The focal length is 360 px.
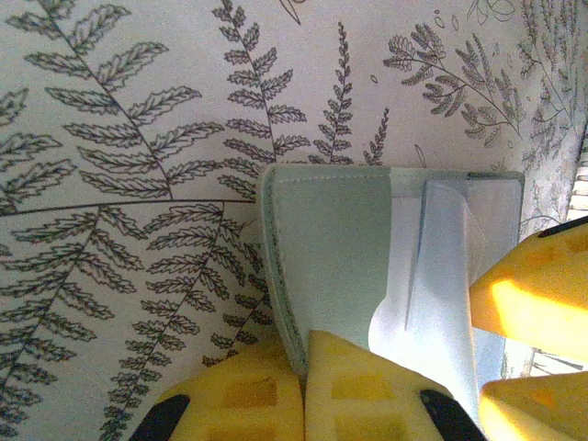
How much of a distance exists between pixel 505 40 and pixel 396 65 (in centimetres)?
7.7

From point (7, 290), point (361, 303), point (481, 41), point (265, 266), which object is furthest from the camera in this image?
point (481, 41)

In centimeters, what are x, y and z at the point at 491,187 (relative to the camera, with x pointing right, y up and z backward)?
(8.4, 1.4, -15.3)

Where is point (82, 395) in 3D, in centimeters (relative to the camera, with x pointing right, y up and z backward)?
(-4.0, -3.3, -6.6)

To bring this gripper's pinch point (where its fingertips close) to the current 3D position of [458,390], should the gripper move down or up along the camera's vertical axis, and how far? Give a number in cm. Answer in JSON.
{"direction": "down", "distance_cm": 2.9}

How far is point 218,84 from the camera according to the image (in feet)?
0.243

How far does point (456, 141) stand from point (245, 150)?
0.305 ft

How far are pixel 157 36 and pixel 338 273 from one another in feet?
0.227

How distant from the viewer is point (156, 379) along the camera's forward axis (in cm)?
7.5

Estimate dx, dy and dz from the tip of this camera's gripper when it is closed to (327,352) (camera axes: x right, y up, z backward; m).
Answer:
(0.005, 0.005, 0.015)

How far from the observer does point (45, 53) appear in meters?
0.056

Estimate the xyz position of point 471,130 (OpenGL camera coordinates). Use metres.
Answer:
(0.070, 0.037, -0.143)

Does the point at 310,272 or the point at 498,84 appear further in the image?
the point at 498,84

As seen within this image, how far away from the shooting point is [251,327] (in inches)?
3.47

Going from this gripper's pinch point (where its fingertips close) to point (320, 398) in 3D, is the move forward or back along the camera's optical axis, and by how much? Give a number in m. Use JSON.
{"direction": "back", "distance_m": 0.032}

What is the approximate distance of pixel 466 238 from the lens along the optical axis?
0.128 meters

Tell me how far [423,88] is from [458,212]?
4.5 centimetres

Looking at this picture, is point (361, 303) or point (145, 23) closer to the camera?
point (145, 23)

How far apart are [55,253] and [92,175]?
0.57 inches

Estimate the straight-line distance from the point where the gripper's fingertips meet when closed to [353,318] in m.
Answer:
0.020

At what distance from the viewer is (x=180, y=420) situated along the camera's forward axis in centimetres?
5.7

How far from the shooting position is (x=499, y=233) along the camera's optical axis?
0.164m

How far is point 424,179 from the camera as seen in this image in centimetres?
12.4

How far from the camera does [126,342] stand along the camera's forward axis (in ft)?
0.229

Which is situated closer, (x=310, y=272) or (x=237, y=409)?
(x=237, y=409)

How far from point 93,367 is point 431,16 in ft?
0.441

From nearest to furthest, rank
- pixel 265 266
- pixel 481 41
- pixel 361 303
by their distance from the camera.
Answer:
pixel 265 266
pixel 361 303
pixel 481 41
